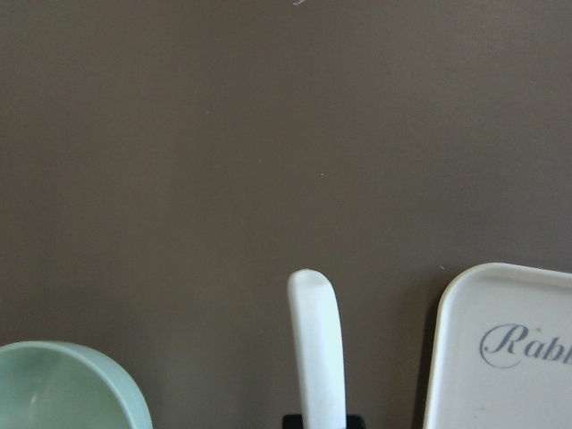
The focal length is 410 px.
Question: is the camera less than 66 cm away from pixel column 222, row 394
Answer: Yes

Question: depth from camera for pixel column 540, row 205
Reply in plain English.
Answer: Pixel column 540, row 205 sits about 25.7 cm away.

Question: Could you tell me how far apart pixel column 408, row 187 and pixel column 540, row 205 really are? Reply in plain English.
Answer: Around 8.0 cm.

